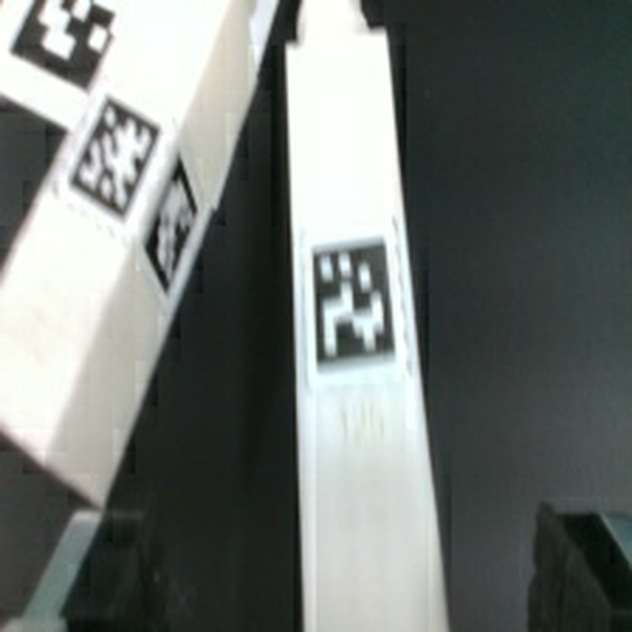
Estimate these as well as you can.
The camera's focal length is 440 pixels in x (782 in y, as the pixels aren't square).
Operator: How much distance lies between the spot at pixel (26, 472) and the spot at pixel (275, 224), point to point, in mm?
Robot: The distance is about 90mm.
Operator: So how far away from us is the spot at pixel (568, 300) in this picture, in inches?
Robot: It's roughly 5.7in from the lens.
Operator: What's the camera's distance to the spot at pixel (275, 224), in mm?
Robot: 157mm from the camera.
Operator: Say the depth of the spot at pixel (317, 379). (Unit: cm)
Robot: Looks like 11.1cm.
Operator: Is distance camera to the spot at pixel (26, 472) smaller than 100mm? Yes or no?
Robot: No
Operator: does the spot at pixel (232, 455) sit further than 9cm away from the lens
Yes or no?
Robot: Yes
